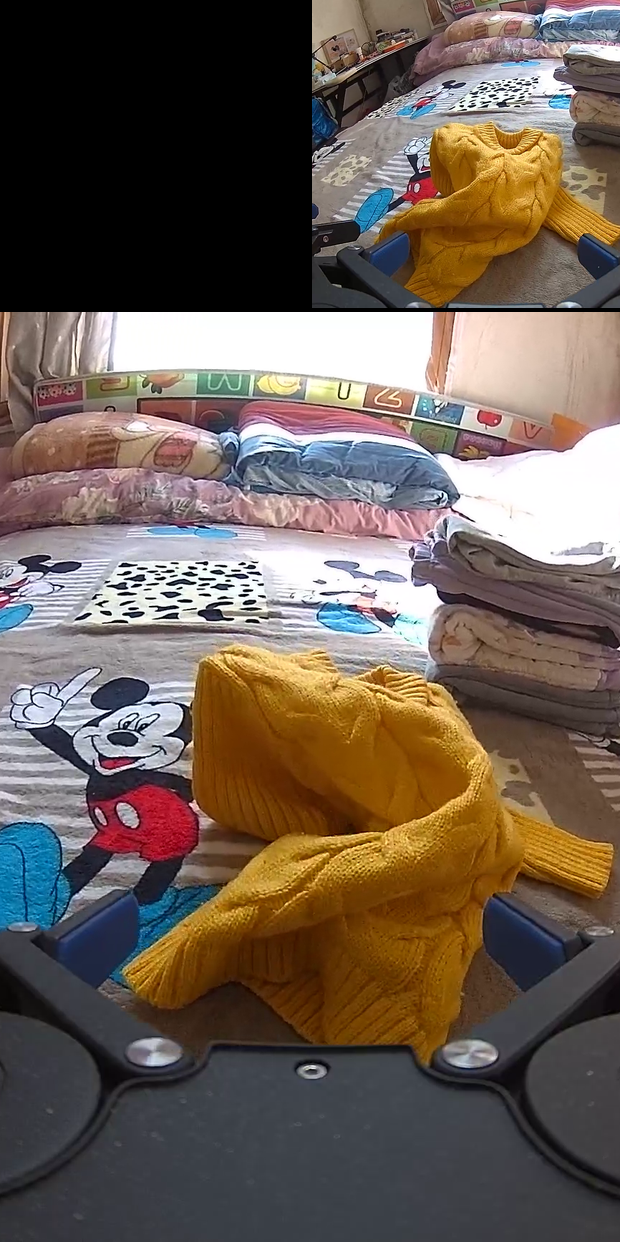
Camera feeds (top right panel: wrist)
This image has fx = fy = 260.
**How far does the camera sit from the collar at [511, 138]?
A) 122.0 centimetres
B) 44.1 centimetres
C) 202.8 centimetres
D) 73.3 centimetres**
B) 44.1 centimetres

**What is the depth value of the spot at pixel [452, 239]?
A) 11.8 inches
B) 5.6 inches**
A) 11.8 inches

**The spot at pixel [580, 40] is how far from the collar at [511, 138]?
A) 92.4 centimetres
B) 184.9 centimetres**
A) 92.4 centimetres

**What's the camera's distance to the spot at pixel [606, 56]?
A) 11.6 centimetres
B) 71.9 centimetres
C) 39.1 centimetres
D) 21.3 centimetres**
C) 39.1 centimetres

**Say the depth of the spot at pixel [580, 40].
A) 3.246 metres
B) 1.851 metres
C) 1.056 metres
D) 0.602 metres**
C) 1.056 metres

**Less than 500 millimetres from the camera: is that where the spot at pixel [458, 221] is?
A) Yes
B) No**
A) Yes

